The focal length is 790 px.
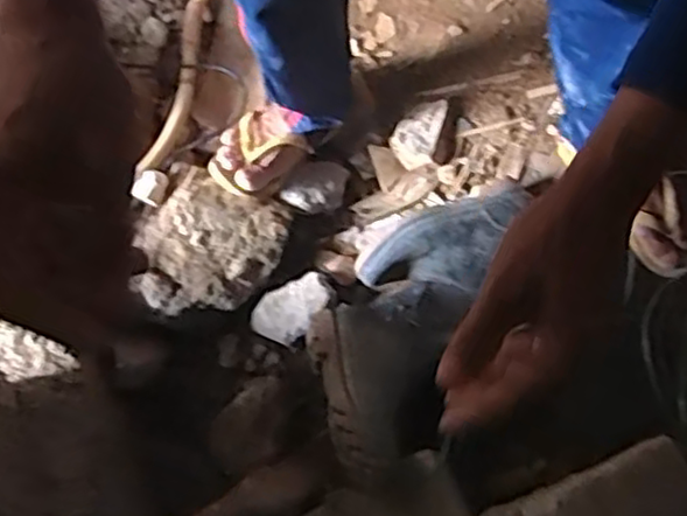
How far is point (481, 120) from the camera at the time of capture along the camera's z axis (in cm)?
115.0

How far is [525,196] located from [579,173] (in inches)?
26.12

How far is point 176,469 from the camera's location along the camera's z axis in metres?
0.999

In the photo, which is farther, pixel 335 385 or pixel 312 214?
pixel 312 214

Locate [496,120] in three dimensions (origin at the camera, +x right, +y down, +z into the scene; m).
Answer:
(0.228, -0.205, 1.145)

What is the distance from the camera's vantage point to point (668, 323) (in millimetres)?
1018

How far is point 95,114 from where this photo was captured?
1.090 feet

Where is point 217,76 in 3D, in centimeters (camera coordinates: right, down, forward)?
(-19.1, -27.8, 120.5)

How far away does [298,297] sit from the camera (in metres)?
1.069

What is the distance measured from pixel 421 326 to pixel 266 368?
22.7 cm

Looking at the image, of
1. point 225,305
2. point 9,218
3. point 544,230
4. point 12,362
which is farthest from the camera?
point 225,305

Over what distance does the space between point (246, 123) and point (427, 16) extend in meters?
0.357

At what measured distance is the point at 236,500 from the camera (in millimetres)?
788

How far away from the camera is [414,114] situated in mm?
1151

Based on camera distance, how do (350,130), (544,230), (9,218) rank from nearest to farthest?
(9,218) < (544,230) < (350,130)

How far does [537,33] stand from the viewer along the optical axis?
1.185 m

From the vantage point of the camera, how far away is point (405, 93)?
1177mm

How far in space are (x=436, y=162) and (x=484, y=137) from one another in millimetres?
83

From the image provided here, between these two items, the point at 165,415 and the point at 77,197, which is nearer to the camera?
the point at 77,197

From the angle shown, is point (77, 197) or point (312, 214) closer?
point (77, 197)

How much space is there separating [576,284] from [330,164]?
0.776m

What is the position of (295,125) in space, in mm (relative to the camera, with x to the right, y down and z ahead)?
(-64, -181, 1070)

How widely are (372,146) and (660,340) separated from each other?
0.485 m
